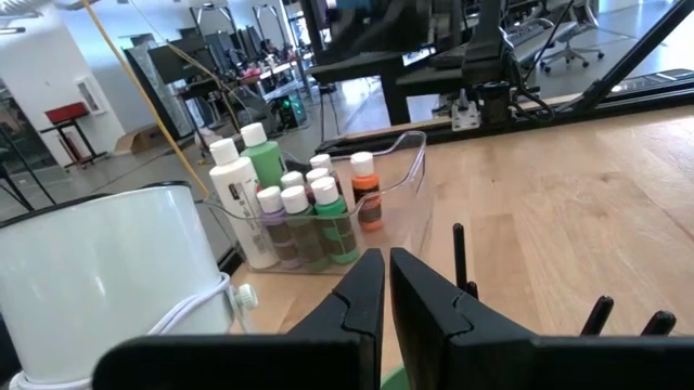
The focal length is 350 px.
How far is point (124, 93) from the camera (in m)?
5.114
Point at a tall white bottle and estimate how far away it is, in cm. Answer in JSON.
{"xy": [234, 178], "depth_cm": 39.4}
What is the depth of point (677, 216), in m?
0.343
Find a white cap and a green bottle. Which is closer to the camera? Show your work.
White cap: at (323, 187), depth ≈ 37.8 cm
Green bottle: at (264, 152), depth ≈ 42.7 cm
Compare the depths: 37.8 < 42.7
Answer: white cap
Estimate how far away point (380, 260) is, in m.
0.094
